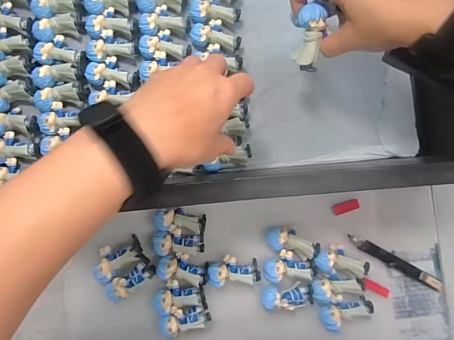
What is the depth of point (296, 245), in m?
0.393
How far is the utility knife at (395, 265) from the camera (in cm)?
42.7
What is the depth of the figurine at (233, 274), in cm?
40.7
